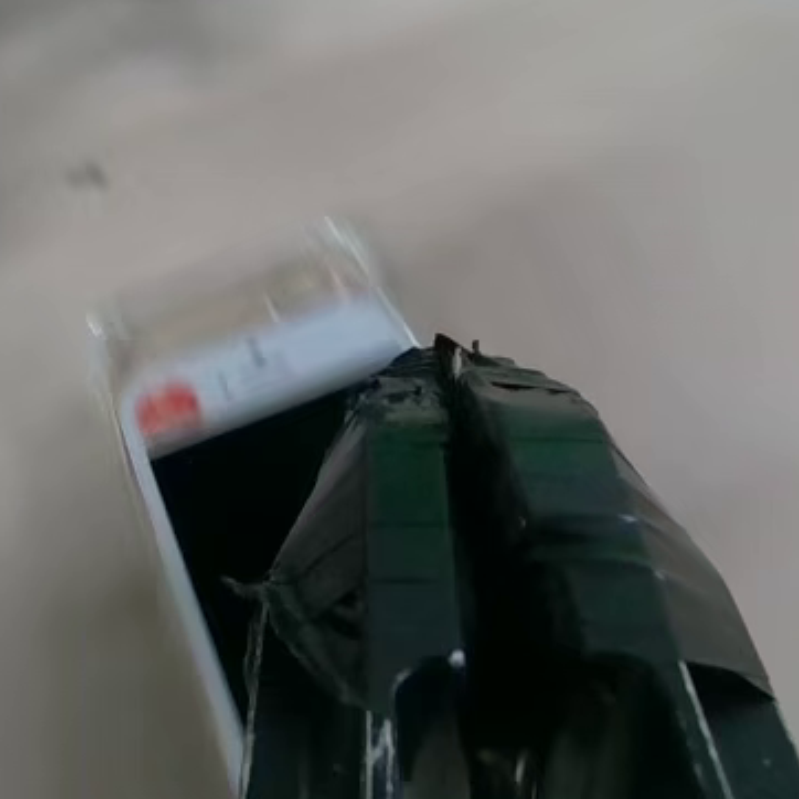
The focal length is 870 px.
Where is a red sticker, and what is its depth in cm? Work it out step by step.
Location: (171, 409)
Opposite edges: (135, 414), (200, 401)
Apparent size = √((200 − 135)² + (414 − 401)²) = 66 px
Real size ≈ 1.3 cm
Distance from the camera = focal length × real size / apparent size = 870 × 1.3 / 66 = 17.1 cm
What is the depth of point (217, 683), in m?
0.138
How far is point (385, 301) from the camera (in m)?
0.177
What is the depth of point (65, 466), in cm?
16.2
